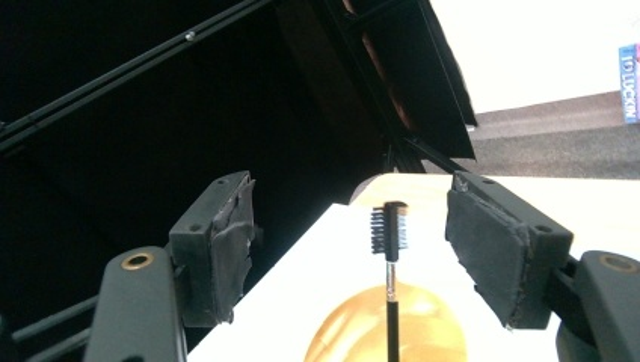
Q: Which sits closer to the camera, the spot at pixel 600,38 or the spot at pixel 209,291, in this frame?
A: spot at pixel 209,291
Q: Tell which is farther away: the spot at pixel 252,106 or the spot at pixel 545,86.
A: spot at pixel 545,86
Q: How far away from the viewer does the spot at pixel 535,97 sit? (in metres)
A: 1.48
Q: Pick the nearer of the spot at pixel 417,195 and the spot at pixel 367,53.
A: spot at pixel 417,195
